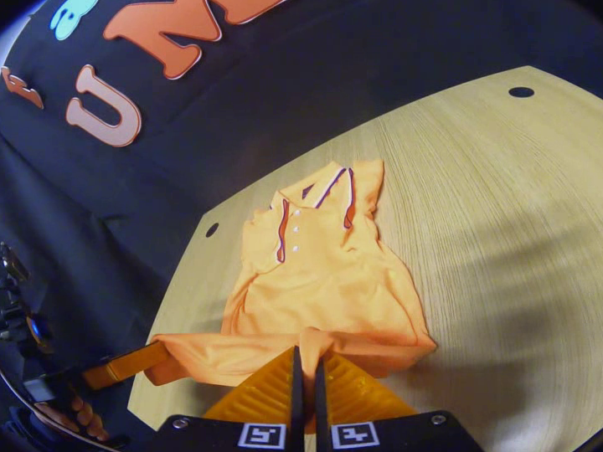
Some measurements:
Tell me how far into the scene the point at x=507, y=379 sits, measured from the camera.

About 5.0 in from the camera.

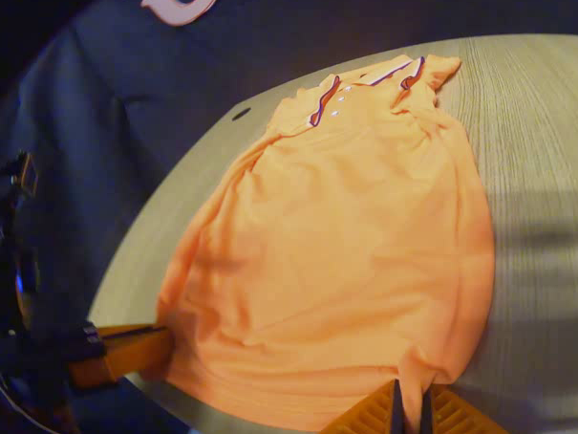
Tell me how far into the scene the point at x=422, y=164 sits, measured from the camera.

About 8.6 in from the camera.

